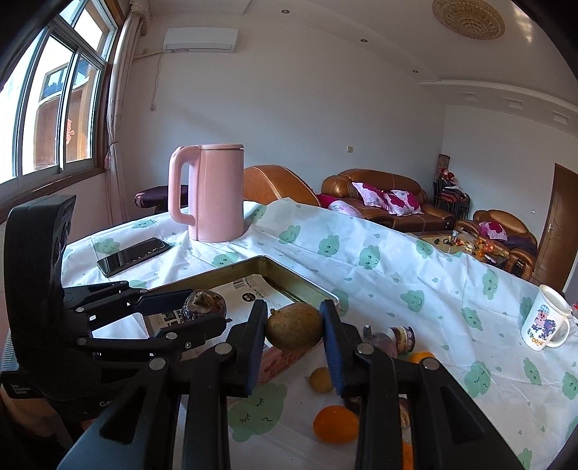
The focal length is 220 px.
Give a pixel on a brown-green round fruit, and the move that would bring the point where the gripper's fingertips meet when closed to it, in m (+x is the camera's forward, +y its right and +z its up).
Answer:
[294,326], offset (-0.033, 0.000, 0.002)

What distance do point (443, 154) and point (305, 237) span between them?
482.0 cm

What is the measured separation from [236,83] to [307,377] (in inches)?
104.29

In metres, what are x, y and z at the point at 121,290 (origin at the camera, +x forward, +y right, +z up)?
(0.149, -0.148, -0.036)

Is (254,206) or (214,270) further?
(254,206)

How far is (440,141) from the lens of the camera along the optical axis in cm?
345.8

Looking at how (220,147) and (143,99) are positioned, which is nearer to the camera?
(220,147)

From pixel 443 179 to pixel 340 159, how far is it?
2.258m

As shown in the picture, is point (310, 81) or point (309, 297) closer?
point (309, 297)

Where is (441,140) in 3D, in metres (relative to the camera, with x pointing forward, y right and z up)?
(3.467, 3.140, 2.286)

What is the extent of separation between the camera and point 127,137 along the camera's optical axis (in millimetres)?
1589

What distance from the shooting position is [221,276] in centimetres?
29.6

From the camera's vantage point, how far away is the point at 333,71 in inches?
86.96

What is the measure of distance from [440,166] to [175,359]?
502.3cm

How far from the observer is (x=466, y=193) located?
10.578 ft

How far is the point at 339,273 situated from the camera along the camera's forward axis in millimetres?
396

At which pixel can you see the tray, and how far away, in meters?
(288, 273), 0.309 meters

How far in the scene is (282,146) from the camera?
241.6cm

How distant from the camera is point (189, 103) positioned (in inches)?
69.73
